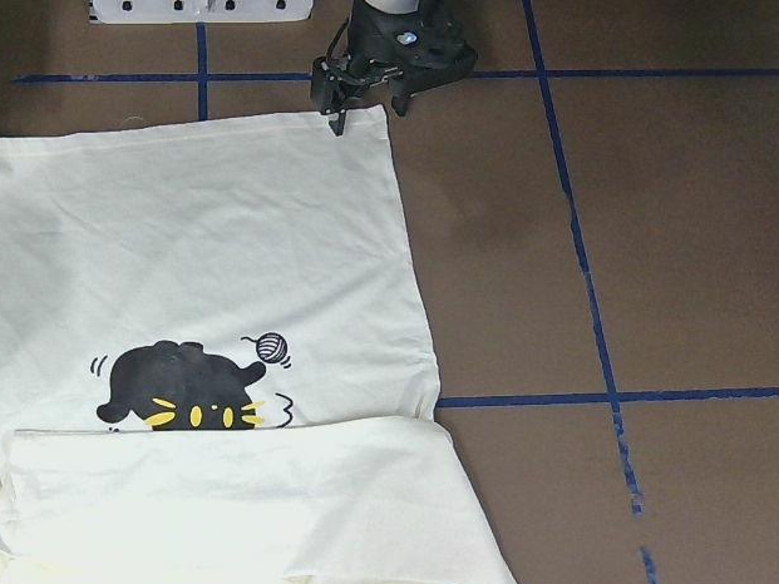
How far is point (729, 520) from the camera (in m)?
0.81
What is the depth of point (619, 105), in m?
1.01
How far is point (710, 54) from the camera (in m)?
1.06
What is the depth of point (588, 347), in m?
0.88
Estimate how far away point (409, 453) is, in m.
0.80
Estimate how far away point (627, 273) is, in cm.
92.1
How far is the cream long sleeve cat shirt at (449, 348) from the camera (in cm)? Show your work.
Endpoints: (380, 113), (518, 583)
Physical size ≈ 51.7 cm
Size in the image = sqrt((518 - 380)^2 + (583 - 113)^2) = 490 px
Focal length ≈ 870 px
Depth = focal length * physical size / size in the image = 870 * 51.7 / 490 = 91.8 cm
